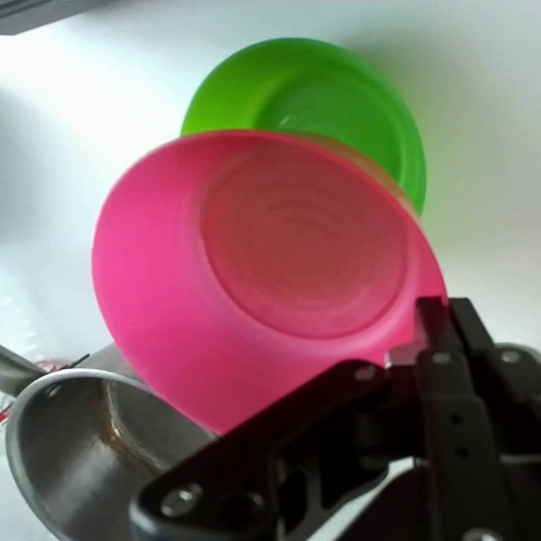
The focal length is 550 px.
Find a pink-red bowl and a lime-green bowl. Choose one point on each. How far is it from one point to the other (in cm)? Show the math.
Pink-red bowl: at (265, 264), depth ~ 21.0 cm
Lime-green bowl: at (295, 85), depth ~ 27.3 cm
Difference across the image ~ 9.0 cm
Depth difference = 27.3 - 21.0 = 6.3 cm
Straight-line distance = sqrt(difference across the image**2 + depth difference**2) = sqrt(9.0**2 + 6.3**2) = 11.0 cm
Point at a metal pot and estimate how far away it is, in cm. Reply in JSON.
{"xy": [98, 436], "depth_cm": 38.6}
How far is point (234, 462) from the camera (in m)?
0.094
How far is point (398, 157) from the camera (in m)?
0.269
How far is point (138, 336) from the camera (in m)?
0.204
